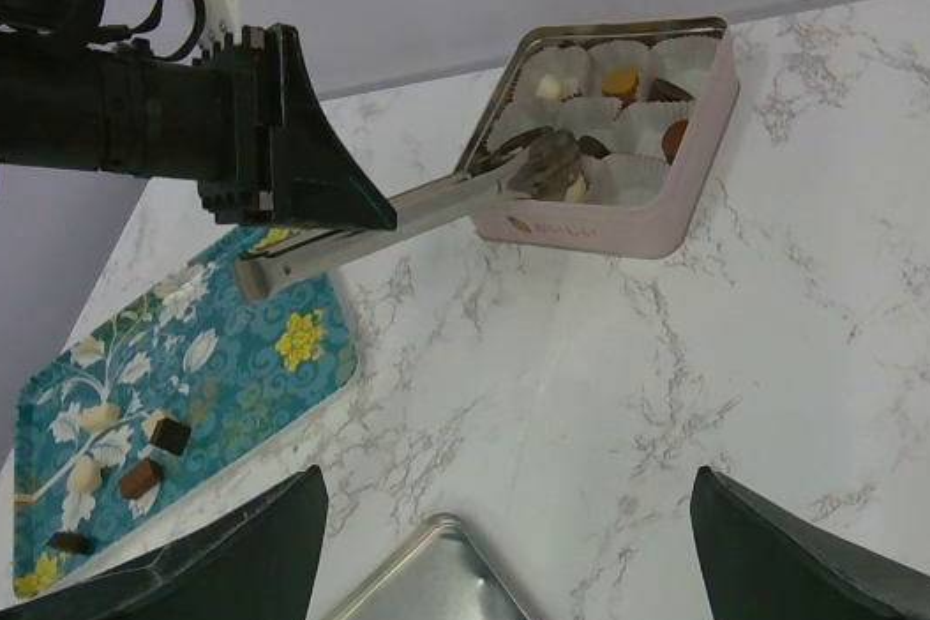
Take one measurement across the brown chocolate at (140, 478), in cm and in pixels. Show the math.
Actual size: about 4.0 cm
Edges: (121, 494), (158, 464)
Apparent size = sqrt((158 - 121)^2 + (494 - 464)^2) = 48 px
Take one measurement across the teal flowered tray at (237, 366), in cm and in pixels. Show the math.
Actual size: about 37.5 cm
Edges: (14, 497), (327, 280)
Apparent size = sqrt((327 - 14)^2 + (497 - 280)^2) = 381 px
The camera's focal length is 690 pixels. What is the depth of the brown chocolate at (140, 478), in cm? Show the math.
Distance from the camera = focal length * actual size / apparent size = 690 * 4.0 / 48 = 57.5 cm
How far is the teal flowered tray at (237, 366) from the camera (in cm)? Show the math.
Distance from the camera = focal length * actual size / apparent size = 690 * 37.5 / 381 = 67.9 cm
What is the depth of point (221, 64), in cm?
34.5
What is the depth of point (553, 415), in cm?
48.2
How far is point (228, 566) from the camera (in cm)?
10.0
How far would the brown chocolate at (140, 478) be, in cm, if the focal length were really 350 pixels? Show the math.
Distance from the camera = focal length * actual size / apparent size = 350 * 4.0 / 48 = 29.2 cm
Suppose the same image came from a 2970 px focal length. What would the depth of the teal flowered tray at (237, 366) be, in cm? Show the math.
Distance from the camera = focal length * actual size / apparent size = 2970 * 37.5 / 381 = 292.3 cm
